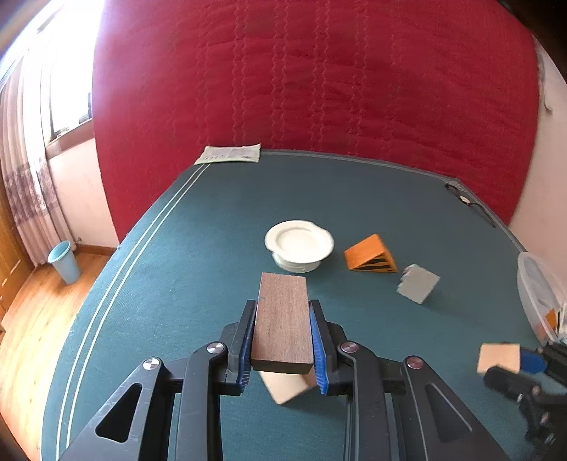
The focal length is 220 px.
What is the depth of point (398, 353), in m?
0.147
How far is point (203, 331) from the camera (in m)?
0.159
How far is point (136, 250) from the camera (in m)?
0.224
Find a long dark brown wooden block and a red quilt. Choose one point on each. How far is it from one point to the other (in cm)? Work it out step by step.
Long dark brown wooden block: pixel (282, 344), depth ≈ 9.1 cm
Red quilt: pixel (276, 92), depth ≈ 43.6 cm
Offset in the image plane ≈ 42.7 cm
Depth offset = 43.6 − 9.1 = 34.5 cm
Straight-line distance = √(offset in the image plane² + depth offset²) = √(42.7² + 34.5²) = 54.9 cm
